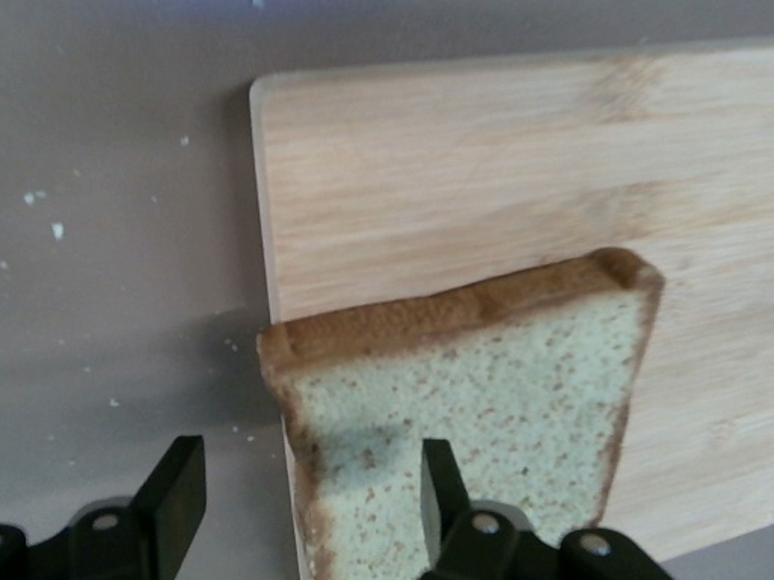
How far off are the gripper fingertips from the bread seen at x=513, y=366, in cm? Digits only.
6
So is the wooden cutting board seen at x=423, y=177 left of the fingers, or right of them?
right
